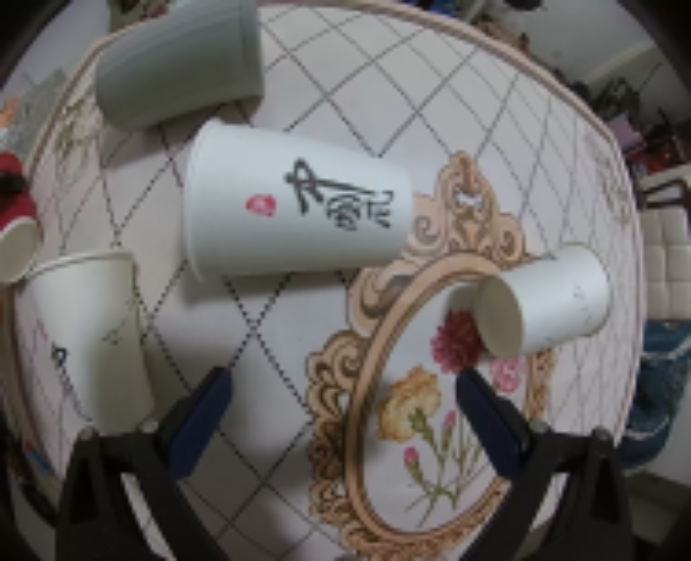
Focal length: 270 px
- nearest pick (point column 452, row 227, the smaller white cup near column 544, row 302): The smaller white cup near column 544, row 302
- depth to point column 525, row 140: 187 millimetres
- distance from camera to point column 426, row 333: 164 millimetres
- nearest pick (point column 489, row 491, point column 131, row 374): Point column 131, row 374
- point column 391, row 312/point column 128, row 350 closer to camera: Point column 128, row 350
